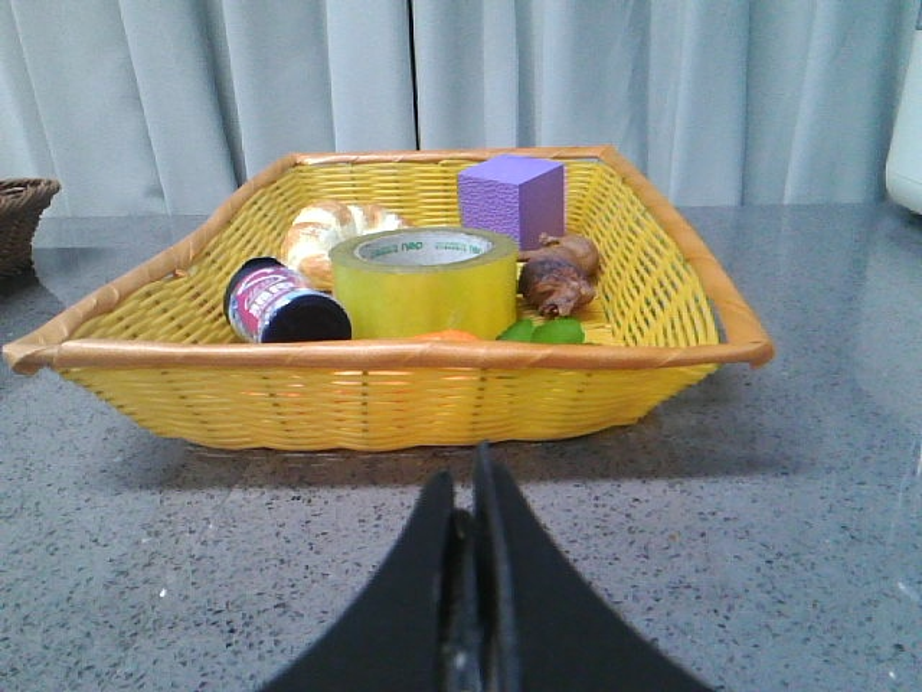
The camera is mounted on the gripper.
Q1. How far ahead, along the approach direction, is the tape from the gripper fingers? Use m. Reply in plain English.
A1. Something like 0.257m.

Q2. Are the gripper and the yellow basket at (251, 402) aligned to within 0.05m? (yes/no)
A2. No.

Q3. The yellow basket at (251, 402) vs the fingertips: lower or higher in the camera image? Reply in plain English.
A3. The yellow basket at (251, 402) is higher in the camera image.

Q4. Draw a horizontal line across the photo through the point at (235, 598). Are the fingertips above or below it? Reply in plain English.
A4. The fingertips appear above the point at (235, 598) in the photo.

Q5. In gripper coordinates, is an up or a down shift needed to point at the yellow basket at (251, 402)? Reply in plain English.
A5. Shift down.

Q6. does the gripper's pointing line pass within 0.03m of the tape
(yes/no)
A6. No.

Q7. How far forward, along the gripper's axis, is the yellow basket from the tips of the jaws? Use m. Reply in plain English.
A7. Approximately 0.155m.

